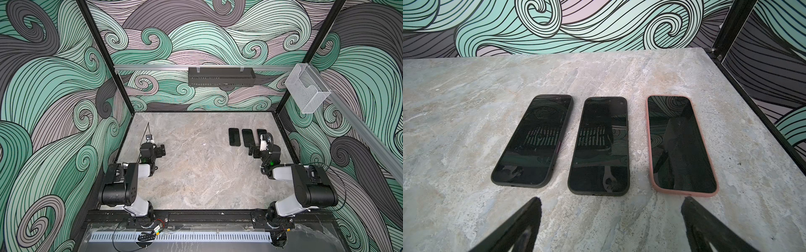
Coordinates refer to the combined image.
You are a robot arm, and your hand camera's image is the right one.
<question>What lateral correction lines the TCP up with the end phone at (533, 141) in cm? Answer in JSON. Positive means right.</question>
<answer>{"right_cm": -10.8}</answer>
<question>In which direction and by how much should the end effector translate sideways to align with the pink case at (686, 192) in cm? Answer in JSON. Count right as positive.</question>
<answer>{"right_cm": 8.7}</answer>
<question>Camera-to-pink case at (686, 192) range in cm? Answer in JSON.</question>
<answer>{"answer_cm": 15.8}</answer>
<question>What forward distance along the tool axis separates the fingertips from the end phone at (533, 141) in cm? Answer in JSON.</question>
<answer>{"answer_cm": 11.2}</answer>
